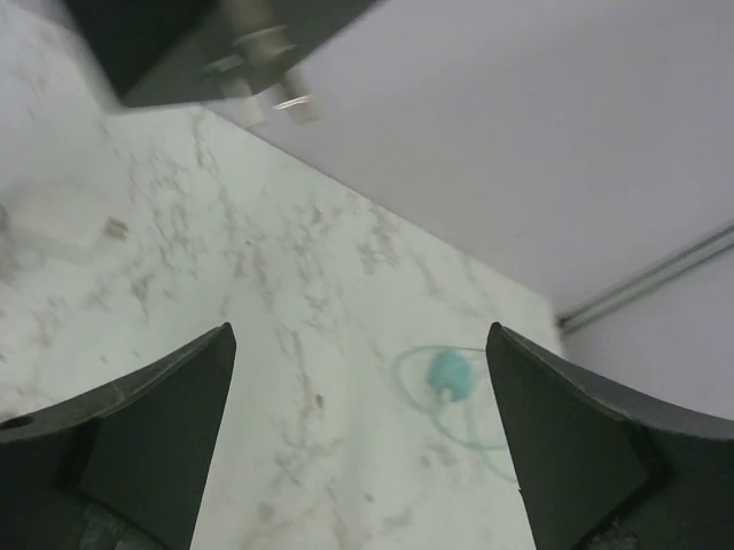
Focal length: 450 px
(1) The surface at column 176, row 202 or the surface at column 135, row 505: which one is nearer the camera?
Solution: the surface at column 135, row 505
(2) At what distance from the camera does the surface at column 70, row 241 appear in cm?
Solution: about 35.2 cm
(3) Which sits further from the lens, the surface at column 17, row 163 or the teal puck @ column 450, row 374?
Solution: the teal puck @ column 450, row 374
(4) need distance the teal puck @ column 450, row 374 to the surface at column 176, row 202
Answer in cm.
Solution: about 34.2 cm
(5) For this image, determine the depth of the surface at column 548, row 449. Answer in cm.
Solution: about 10.1 cm
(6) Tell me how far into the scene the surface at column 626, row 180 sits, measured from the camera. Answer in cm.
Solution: about 58.8 cm
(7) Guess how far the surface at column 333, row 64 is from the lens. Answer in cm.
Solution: about 51.1 cm
